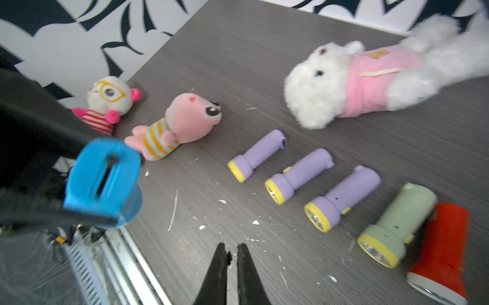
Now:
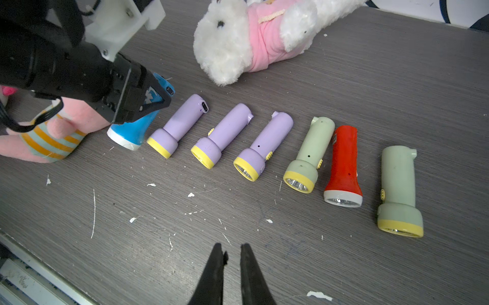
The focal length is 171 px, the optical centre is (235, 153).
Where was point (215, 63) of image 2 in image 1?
[305, 107]
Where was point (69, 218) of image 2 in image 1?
[155, 208]
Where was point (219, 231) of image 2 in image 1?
[277, 268]
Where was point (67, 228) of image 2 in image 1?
[153, 216]
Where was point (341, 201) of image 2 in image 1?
[433, 293]
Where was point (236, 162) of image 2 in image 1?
[308, 207]
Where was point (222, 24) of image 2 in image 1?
[321, 73]
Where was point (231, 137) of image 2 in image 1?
[307, 180]
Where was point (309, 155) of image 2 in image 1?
[396, 226]
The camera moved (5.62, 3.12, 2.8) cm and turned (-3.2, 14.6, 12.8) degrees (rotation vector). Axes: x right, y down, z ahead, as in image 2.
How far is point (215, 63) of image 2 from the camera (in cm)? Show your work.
In image 1: (305, 107)
Lens distortion: small, but non-square pixels can throw off triangulation
Depth: about 28.2 cm
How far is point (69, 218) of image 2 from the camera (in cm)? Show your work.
In image 1: (155, 208)
Lens distortion: small
Without the rotation = (155, 208) rotated by (3.2, -14.6, -12.8) degrees = (113, 229)
Parallax in x = 113 - 69 = 44 px
Pixels from centre = 113 - 235 = -122 px
Depth = (focal length * move right - pixels from centre * move ahead) / parallax = (171 * 5.62 - (-122) * 2.8) / 44 = (961.02 - (-341.6)) / 44 = 1302.62 / 44 = 29.6 cm
